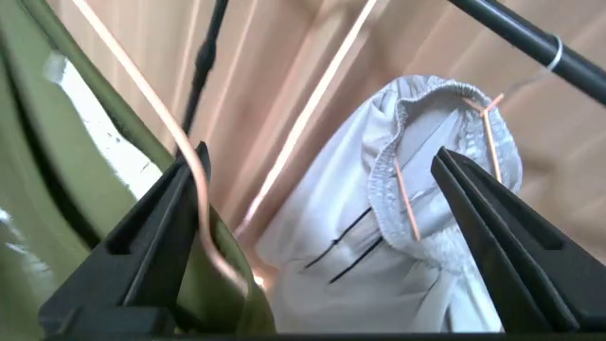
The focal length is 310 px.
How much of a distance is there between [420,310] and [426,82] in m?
0.307

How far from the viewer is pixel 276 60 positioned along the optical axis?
77.0 cm

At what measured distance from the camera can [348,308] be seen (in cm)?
43.2

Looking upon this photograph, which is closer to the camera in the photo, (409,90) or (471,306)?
(471,306)

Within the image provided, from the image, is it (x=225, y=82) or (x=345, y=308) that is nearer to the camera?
(x=345, y=308)

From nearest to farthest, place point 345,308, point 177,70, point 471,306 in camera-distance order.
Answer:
1. point 471,306
2. point 345,308
3. point 177,70

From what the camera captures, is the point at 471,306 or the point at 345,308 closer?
the point at 471,306

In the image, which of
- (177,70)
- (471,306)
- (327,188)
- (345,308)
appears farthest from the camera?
(177,70)

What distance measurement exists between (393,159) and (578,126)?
11.00 inches

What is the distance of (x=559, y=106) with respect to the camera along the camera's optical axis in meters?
0.471

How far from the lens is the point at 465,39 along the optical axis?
1.649 feet

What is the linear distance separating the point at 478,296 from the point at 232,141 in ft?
2.668

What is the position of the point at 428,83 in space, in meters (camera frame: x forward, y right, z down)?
(0.445, 0.182, -0.127)

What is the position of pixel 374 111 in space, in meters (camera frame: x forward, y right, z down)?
(0.531, 0.124, -0.104)

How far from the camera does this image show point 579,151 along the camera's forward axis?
0.472 m

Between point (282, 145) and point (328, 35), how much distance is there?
0.301 m

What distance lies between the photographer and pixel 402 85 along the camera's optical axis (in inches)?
19.94

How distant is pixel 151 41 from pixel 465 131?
99.8 centimetres

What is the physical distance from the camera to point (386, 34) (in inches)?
22.41

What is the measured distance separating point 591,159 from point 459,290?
0.357 metres

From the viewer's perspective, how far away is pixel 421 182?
0.452 meters

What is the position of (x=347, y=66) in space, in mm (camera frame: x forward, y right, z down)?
(604, 90, -206)

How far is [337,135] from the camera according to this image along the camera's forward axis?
642 millimetres
